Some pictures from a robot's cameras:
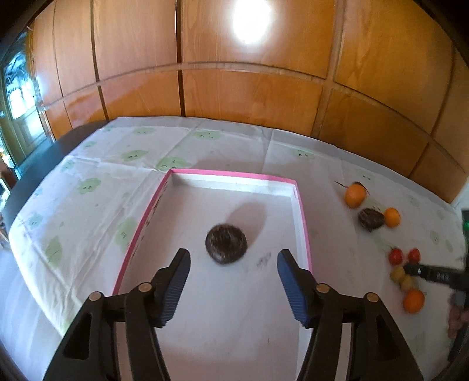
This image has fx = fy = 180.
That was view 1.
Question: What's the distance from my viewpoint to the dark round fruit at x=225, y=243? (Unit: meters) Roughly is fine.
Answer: around 0.18 metres

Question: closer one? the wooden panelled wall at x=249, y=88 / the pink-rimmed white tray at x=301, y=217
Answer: the pink-rimmed white tray

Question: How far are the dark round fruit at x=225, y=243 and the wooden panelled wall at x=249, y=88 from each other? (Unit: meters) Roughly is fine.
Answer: around 0.39 metres

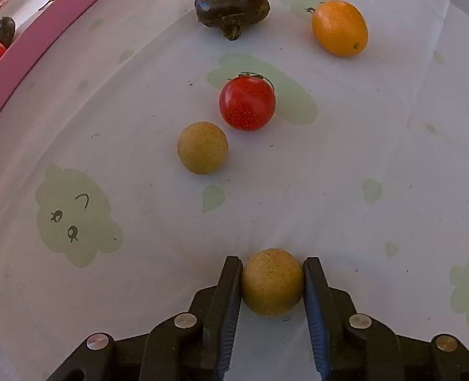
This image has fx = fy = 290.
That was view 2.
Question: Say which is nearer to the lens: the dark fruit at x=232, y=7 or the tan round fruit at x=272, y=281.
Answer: the tan round fruit

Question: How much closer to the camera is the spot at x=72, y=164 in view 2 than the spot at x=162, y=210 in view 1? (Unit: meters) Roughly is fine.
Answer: 0.08 metres

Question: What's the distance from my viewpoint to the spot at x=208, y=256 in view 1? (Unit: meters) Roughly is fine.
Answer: around 0.19 metres

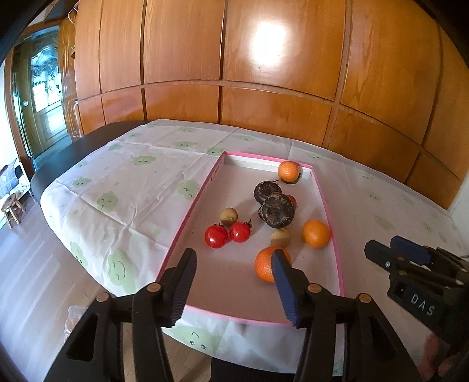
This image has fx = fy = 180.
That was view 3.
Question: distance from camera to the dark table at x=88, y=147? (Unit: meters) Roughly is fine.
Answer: around 0.47 metres

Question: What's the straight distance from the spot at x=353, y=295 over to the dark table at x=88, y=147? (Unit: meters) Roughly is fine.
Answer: around 0.81 metres

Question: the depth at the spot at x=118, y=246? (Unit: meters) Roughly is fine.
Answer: around 0.20 metres

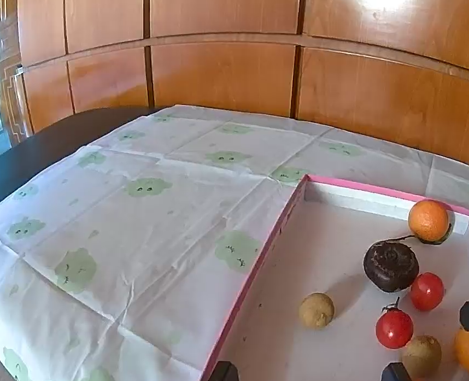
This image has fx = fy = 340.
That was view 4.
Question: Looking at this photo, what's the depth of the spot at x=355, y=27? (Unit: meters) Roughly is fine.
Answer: around 0.50 metres

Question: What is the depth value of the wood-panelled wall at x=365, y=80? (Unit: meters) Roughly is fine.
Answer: around 0.53 metres

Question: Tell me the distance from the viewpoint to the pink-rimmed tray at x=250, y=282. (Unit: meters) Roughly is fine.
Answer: around 0.22 metres

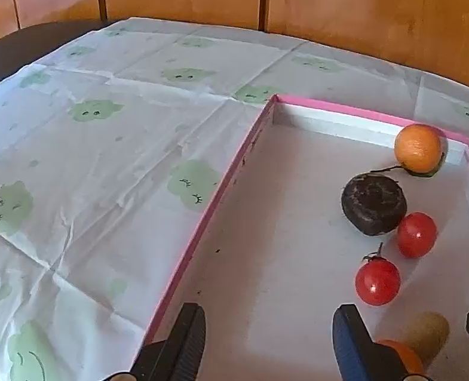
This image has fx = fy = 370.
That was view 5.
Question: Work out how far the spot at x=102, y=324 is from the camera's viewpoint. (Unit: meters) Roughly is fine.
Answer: around 0.19 metres

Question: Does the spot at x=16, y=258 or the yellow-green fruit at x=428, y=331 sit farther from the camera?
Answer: the spot at x=16, y=258

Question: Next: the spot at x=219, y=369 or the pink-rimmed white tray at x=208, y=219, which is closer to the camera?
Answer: the spot at x=219, y=369

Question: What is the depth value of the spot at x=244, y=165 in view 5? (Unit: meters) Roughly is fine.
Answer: around 0.27 metres

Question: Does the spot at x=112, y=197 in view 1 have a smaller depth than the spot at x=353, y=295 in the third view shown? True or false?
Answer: false

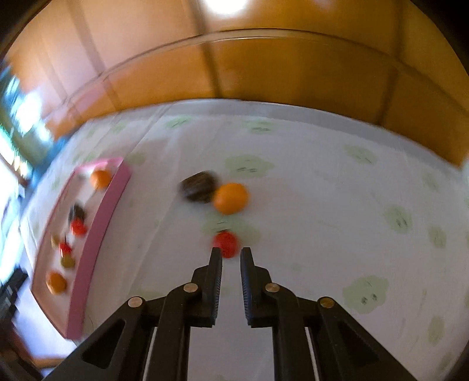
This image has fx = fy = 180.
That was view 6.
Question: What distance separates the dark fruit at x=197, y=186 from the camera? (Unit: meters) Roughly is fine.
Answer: around 0.20 metres

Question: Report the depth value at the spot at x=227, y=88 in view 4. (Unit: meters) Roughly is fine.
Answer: around 0.69 metres

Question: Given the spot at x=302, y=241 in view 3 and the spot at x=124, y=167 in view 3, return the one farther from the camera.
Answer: the spot at x=124, y=167 in view 3

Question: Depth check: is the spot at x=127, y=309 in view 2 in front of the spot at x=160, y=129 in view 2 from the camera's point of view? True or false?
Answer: true

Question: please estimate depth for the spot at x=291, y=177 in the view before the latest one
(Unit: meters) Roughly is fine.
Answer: around 0.28 metres

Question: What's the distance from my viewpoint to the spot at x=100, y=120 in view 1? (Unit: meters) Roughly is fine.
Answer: around 0.55 metres

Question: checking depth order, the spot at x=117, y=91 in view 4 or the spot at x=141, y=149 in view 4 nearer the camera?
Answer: the spot at x=141, y=149 in view 4

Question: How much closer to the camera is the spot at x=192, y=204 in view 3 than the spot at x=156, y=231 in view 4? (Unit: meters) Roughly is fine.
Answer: 0.10 metres

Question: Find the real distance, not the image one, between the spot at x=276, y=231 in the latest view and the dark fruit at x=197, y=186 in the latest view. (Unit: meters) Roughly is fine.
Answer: around 0.10 metres

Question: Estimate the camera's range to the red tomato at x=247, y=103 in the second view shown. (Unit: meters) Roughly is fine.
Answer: around 0.13 metres

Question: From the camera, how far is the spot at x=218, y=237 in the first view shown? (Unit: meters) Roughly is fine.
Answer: around 0.18 metres

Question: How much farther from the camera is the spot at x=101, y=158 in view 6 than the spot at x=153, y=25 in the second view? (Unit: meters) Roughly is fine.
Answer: 0.14 metres

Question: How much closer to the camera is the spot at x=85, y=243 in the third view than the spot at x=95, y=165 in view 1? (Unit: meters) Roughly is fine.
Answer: 0.11 metres

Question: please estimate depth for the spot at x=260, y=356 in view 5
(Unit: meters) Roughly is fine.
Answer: around 0.17 metres

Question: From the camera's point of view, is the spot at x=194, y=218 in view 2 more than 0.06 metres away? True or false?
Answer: true

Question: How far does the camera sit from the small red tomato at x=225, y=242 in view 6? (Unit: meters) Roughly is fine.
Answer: around 0.17 metres

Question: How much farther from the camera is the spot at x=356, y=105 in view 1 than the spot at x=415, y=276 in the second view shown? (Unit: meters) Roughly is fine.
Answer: 0.20 metres

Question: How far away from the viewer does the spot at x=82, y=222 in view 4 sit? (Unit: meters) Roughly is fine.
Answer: around 0.36 metres

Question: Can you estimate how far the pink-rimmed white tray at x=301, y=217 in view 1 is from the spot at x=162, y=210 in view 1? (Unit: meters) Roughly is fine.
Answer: around 0.18 metres

